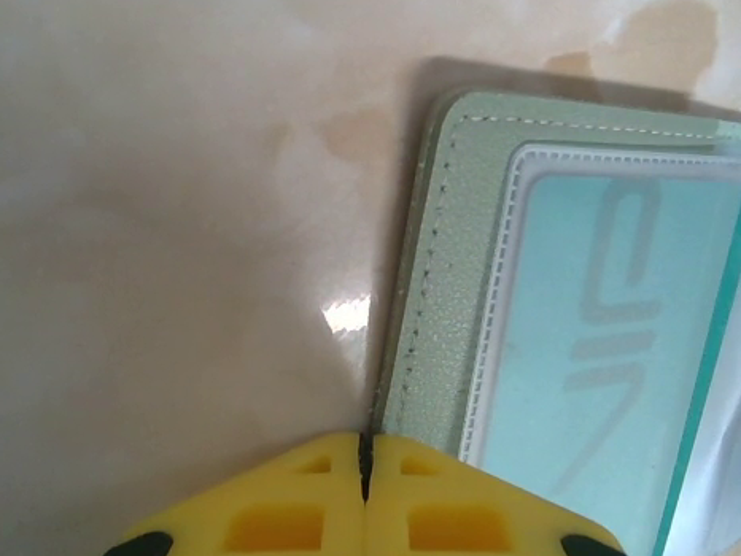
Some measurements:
Operator: From the tips of the fingers, how far is it to the teal credit card?
Options: 0.030 m | 0.051 m | 0.146 m | 0.086 m
Robot: 0.051 m
Operator: Determine the axial distance between the fingertips and the sage-green folding card holder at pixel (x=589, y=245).
Robot: 0.018 m
Operator: If the gripper were to line up with the sage-green folding card holder, would it shift left or right?
Options: left | right
Robot: right
